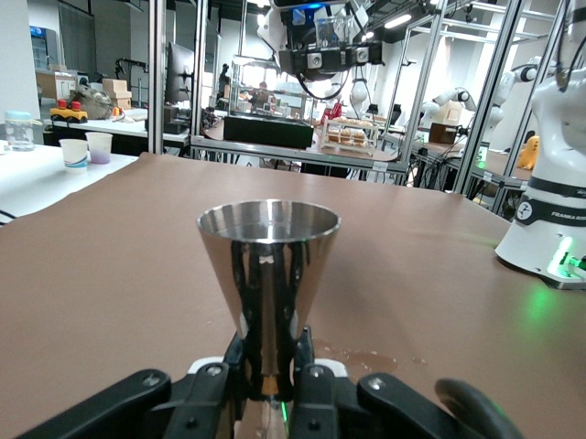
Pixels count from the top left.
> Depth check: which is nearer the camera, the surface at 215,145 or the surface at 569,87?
The surface at 569,87.
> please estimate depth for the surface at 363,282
59 cm.
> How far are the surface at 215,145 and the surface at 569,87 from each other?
151 cm.
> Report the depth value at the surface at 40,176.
90 cm.
